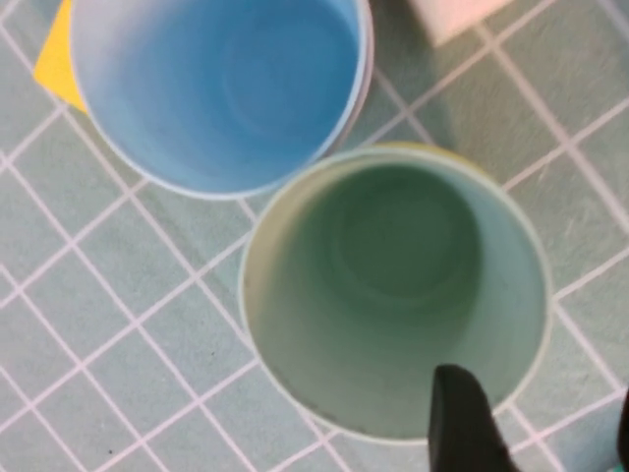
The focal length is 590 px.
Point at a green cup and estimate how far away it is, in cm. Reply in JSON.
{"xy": [394, 265], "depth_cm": 24.9}
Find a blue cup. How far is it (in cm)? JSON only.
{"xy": [217, 95], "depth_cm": 22.8}
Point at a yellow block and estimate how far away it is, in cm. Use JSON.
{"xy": [53, 68], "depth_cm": 22.6}
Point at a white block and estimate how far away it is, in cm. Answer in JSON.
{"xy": [444, 19], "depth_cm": 21.0}
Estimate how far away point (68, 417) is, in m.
0.301
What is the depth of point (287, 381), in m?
0.176
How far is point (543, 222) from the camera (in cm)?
24.0
